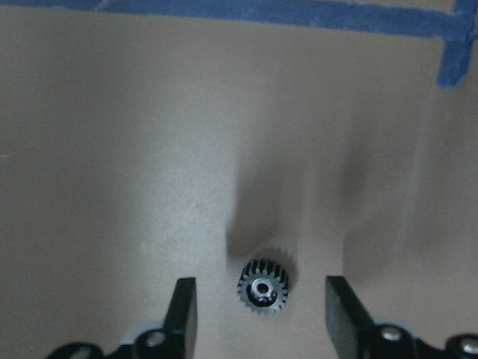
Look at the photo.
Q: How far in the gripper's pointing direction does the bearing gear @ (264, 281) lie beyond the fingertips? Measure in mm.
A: 8 millimeters
